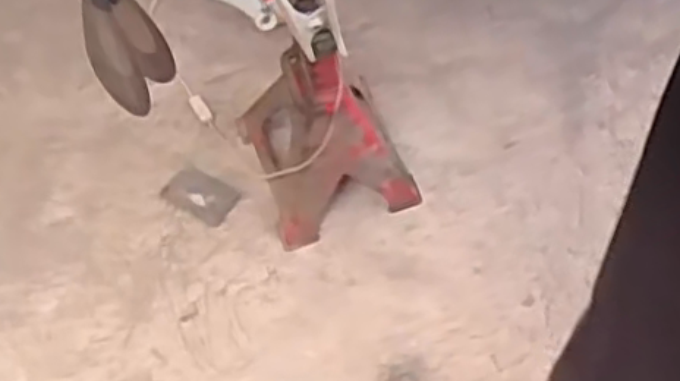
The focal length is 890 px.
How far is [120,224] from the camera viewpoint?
1.390 metres

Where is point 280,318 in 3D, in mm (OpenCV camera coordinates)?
(-87, 188, 1318)

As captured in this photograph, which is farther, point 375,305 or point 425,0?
point 425,0

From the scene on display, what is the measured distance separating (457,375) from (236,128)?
1.721 ft

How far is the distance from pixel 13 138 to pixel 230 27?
41.2 cm

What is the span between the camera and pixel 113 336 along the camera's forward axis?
4.330 feet

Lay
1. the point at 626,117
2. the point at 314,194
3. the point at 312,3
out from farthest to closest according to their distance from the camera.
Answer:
the point at 626,117
the point at 314,194
the point at 312,3

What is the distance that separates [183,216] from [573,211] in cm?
60.2

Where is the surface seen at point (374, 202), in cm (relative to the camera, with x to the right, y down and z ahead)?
(5.3, 1.9, 139.2)

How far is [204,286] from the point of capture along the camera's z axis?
4.344 feet

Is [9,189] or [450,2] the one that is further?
[450,2]

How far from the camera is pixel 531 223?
1394mm

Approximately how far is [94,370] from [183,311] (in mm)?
154

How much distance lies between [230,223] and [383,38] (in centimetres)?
41.5

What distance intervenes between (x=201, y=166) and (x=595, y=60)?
674 millimetres

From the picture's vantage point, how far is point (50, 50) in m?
1.522

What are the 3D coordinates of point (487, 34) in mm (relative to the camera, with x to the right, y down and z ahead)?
(251, -267, 1547)

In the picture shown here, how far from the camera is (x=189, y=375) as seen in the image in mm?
1276

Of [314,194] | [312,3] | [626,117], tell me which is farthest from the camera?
[626,117]

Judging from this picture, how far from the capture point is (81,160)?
1.420 m

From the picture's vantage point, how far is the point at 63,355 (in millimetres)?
1298

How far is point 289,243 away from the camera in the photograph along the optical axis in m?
1.370

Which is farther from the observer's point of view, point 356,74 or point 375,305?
point 356,74
